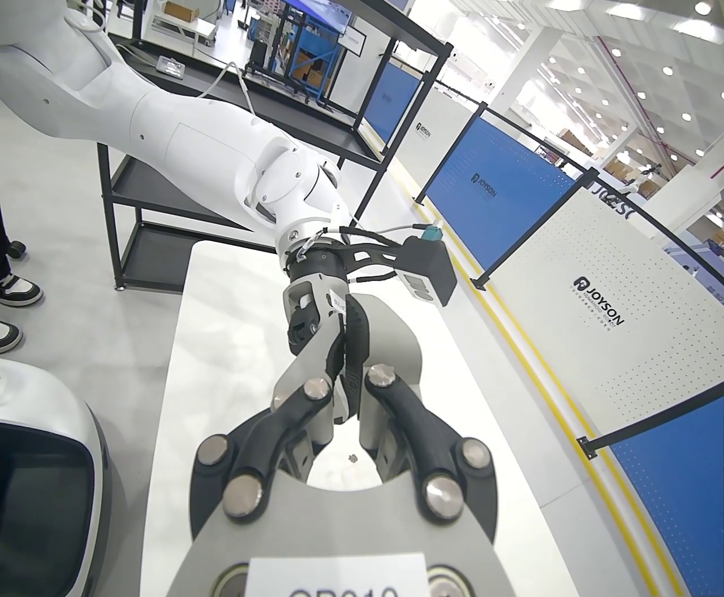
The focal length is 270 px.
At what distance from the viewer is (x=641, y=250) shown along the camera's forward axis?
1.164m

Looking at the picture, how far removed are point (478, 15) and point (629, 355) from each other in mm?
3818

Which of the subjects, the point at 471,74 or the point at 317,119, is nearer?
the point at 317,119

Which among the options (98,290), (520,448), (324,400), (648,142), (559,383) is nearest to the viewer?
(324,400)

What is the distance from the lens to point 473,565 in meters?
0.045

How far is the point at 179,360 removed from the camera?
331 millimetres

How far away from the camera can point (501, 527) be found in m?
0.403

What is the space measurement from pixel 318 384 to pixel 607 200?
1.813m

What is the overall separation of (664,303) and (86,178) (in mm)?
2406

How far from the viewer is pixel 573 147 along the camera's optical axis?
3.580m

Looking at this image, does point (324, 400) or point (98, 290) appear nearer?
point (324, 400)

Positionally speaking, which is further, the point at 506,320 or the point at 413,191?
the point at 413,191

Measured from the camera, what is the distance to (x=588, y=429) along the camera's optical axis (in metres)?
1.308

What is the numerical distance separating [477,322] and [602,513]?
3.502ft

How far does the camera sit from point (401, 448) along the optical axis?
0.237ft

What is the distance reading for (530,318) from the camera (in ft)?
4.945

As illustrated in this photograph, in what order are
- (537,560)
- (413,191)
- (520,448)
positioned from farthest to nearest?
(413,191)
(520,448)
(537,560)

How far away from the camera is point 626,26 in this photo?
2.187 meters

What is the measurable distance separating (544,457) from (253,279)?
1.485m

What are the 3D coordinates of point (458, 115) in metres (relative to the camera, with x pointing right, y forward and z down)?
(0.638, 1.781, -1.092)

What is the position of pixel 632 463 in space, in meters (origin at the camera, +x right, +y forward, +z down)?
(1.284, 1.182, 0.857)

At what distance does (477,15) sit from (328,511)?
4.455 metres

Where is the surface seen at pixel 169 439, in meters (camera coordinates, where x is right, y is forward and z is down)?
(-0.202, 0.279, 0.166)
